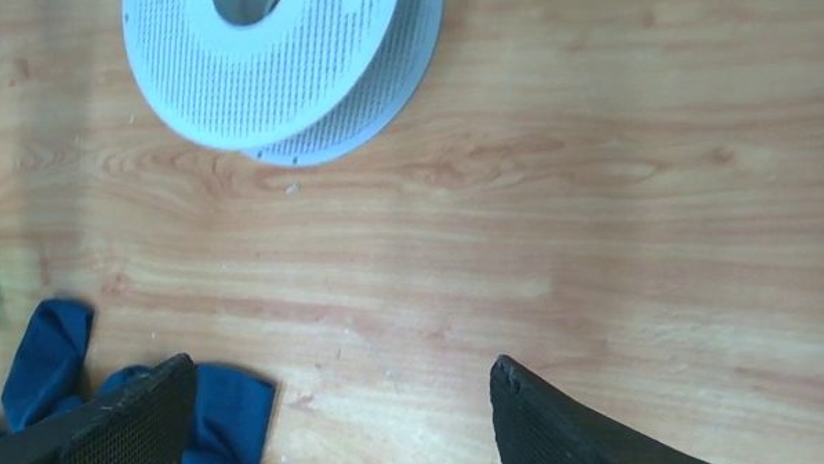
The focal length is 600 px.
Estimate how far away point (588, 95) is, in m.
0.331
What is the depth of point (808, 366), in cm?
29.1
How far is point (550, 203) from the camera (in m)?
0.342
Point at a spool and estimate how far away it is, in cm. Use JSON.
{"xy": [282, 49], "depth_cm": 33.7}
